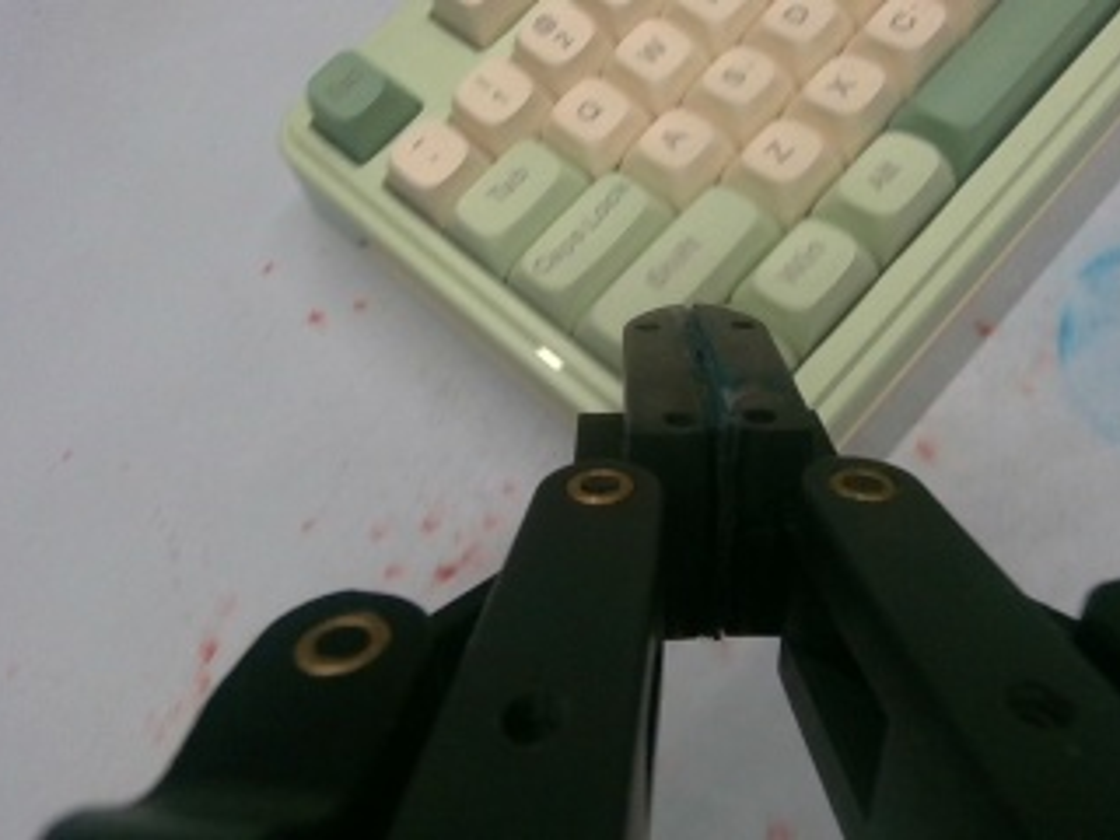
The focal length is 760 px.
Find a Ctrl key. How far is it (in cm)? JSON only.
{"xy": [362, 106], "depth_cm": 15.9}
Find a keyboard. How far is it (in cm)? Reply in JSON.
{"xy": [824, 166], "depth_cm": 14.3}
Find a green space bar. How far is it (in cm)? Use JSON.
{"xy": [978, 92], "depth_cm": 14.1}
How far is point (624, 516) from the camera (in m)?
0.073
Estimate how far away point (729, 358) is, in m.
0.098
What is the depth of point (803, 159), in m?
0.141
